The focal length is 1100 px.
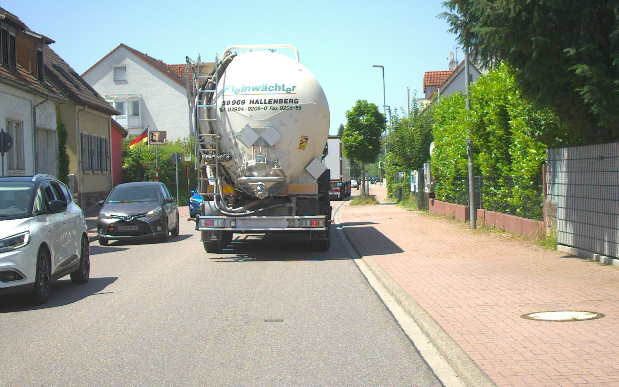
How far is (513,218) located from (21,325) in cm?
1473

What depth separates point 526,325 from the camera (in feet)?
33.8

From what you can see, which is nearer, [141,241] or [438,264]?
[438,264]

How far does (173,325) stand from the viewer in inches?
441

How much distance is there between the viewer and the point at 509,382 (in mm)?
7741

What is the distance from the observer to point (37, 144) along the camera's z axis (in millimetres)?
36875

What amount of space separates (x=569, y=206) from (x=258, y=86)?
5.72 metres

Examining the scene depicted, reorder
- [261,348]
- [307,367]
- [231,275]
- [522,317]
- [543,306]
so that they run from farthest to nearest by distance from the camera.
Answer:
[231,275]
[543,306]
[522,317]
[261,348]
[307,367]

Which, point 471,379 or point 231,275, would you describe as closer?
point 471,379

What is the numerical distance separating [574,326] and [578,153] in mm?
8402

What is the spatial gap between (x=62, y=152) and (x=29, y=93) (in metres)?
5.98

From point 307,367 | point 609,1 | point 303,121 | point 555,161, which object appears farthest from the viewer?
point 555,161

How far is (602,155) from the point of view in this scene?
54.7ft

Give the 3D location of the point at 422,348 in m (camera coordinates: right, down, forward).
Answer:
(1.00, 1.37, 9.63)

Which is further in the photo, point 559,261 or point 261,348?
point 559,261

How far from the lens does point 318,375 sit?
329 inches

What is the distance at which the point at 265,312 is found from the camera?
40.3ft

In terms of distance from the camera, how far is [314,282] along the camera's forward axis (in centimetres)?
1569

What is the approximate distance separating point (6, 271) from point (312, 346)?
4.86 meters

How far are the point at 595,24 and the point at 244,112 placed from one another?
6.60m

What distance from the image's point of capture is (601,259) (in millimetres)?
16668

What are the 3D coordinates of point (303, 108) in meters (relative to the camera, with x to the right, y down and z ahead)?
(-0.07, -1.40, 19.25)

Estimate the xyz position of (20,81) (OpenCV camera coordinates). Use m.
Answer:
(-8.74, -3.27, 33.65)
